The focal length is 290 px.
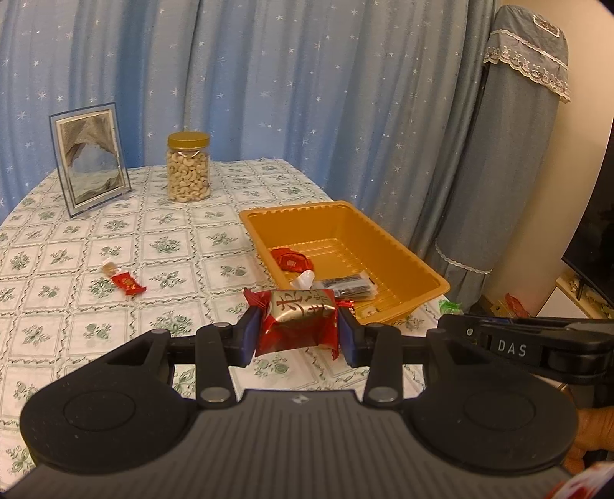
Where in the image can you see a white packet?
[303, 279]

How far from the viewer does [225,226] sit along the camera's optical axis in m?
0.518

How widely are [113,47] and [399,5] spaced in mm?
1006

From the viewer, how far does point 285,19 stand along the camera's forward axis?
68.1 cm

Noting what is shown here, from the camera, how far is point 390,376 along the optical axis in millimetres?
68

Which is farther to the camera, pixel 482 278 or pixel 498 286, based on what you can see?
pixel 498 286

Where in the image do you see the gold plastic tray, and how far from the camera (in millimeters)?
(377,256), 454 millimeters

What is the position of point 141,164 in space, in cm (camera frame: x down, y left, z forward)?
(-24.3, 48.7, 77.0)

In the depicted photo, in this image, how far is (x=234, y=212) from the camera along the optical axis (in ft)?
1.863

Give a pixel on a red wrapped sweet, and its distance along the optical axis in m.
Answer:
[291, 260], 0.433 m

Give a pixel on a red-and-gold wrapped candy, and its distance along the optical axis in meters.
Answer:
[297,321], 0.137 meters

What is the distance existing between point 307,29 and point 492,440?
1.038 metres

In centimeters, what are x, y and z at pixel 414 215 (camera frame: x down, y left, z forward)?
(-14.0, -58.3, 136.5)

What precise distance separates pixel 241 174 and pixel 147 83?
1.282ft

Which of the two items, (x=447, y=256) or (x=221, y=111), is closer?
(x=221, y=111)

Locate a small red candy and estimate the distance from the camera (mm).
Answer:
[124, 282], 336 mm

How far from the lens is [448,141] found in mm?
1183

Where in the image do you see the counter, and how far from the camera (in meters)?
(115, 238), 0.434 meters

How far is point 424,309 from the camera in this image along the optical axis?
0.398 meters

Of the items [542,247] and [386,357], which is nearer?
[386,357]

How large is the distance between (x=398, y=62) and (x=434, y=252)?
94.8 centimetres

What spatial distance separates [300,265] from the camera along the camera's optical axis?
43.5cm

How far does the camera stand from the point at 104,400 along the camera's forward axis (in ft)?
0.160
